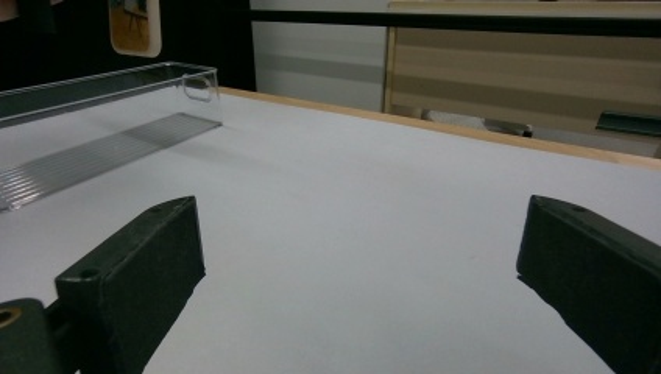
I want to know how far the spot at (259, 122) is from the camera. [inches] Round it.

It's 18 inches away.

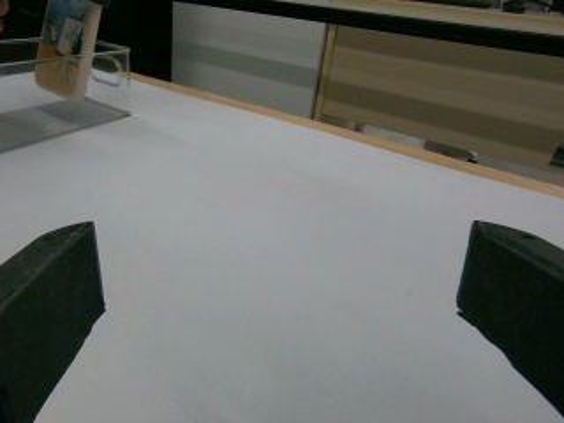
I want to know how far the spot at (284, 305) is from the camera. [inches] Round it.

It's 8 inches away.

